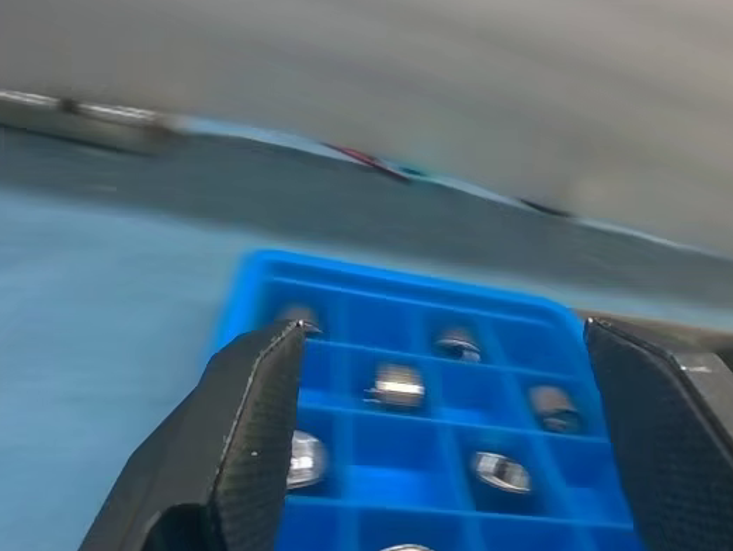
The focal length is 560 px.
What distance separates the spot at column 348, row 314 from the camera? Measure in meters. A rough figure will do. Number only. 0.36
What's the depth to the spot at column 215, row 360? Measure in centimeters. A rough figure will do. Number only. 8
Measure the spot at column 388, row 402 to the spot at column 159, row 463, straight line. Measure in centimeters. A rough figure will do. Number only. 23
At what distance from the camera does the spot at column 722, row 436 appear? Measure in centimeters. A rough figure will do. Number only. 6
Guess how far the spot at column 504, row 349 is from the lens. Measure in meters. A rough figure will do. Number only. 0.37
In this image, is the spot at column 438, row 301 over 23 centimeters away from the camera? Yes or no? yes
